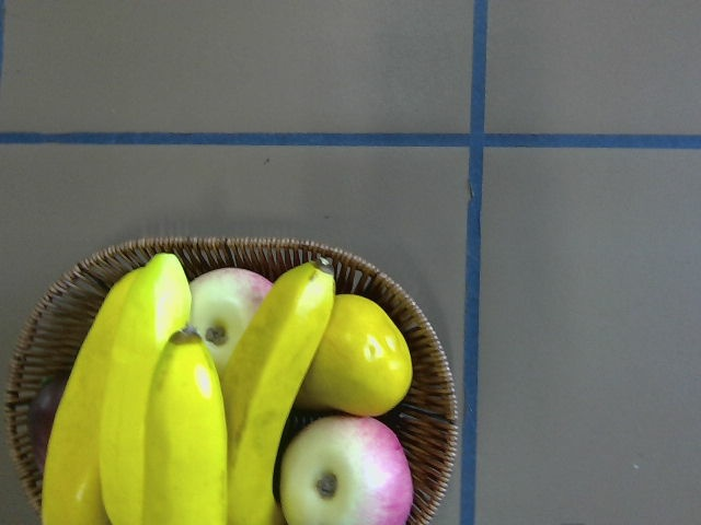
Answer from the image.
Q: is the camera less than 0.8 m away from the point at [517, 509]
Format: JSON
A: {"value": true}
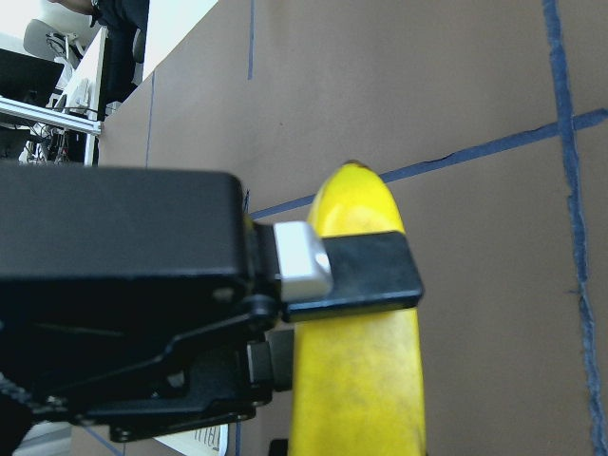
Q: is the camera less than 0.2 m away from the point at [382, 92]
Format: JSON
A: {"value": false}
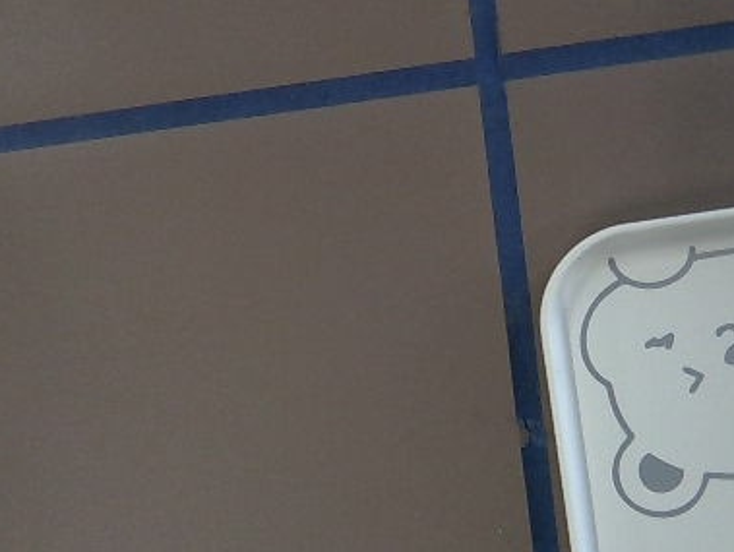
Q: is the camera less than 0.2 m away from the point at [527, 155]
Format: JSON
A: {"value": false}
